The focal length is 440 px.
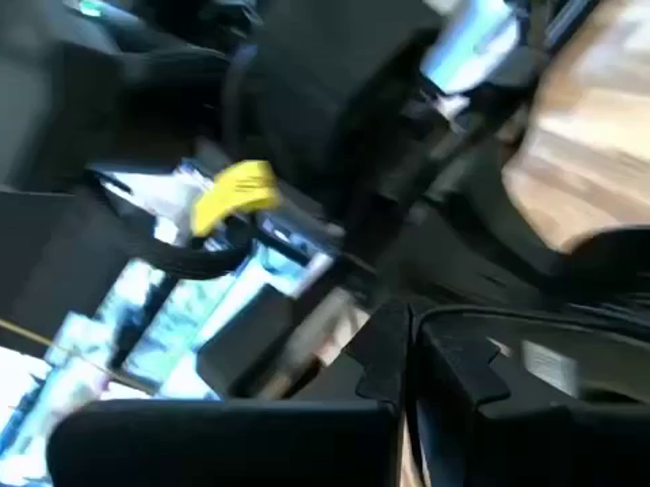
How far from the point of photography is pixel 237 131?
16.2cm

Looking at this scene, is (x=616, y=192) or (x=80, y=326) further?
(x=80, y=326)

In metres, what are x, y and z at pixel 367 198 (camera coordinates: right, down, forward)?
(0.016, -0.017, 0.160)

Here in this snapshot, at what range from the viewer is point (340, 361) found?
71 millimetres

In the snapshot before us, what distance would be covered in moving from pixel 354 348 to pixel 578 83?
0.481m

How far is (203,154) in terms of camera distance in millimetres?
178

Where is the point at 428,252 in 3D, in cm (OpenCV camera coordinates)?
(3.7, 0.3, 15.5)

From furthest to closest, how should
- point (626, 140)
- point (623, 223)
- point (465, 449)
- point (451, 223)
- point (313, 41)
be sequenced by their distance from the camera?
point (626, 140) → point (623, 223) → point (451, 223) → point (313, 41) → point (465, 449)

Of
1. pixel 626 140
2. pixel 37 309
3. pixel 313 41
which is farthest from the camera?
pixel 37 309

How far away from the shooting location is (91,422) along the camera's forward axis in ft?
0.119

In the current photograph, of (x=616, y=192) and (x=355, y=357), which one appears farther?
(x=616, y=192)

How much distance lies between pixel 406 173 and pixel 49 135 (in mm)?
116

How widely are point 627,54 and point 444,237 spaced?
39.4cm

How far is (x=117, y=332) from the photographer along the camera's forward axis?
2153 millimetres

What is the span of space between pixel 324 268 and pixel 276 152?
0.148ft

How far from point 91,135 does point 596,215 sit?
0.363 meters

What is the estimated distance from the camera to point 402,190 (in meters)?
0.159

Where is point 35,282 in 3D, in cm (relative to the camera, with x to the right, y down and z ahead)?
(-165.4, 22.3, 262.6)

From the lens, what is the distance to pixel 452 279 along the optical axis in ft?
0.498

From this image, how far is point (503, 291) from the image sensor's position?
149mm

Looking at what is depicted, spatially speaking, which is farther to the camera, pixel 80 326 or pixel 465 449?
pixel 80 326

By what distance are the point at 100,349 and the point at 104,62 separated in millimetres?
2372

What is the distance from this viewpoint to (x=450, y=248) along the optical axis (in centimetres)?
15.5
